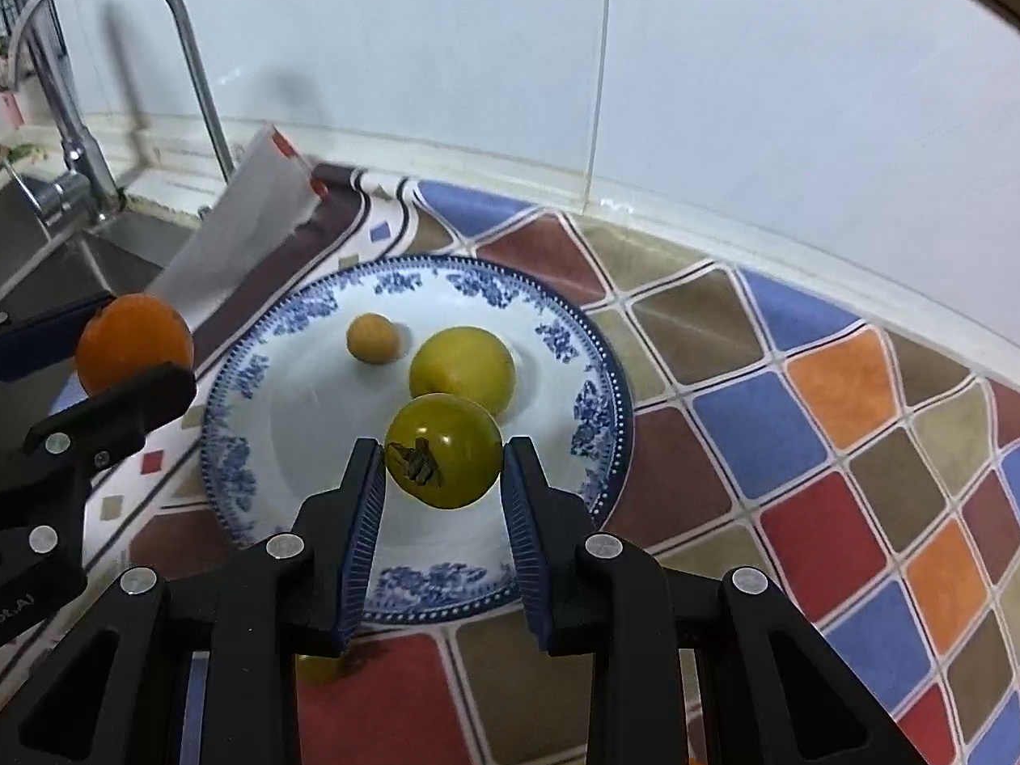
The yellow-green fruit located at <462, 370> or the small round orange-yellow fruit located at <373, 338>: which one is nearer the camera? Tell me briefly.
Looks like the yellow-green fruit.
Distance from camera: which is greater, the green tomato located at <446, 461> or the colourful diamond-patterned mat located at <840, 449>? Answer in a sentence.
The colourful diamond-patterned mat is deeper.
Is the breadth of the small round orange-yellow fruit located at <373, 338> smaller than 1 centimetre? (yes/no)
no
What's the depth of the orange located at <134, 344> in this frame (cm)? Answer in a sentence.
The depth is 12.9 centimetres.
